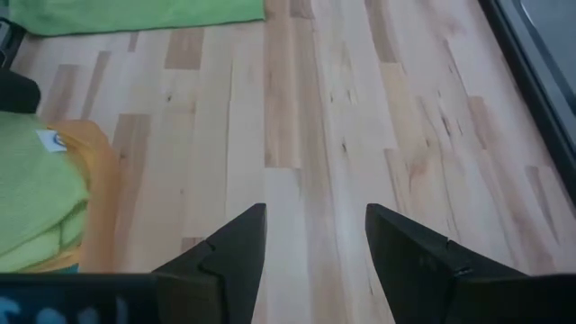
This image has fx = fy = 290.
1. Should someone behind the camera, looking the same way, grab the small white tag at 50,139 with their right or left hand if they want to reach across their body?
right
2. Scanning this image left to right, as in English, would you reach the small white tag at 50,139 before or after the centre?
before
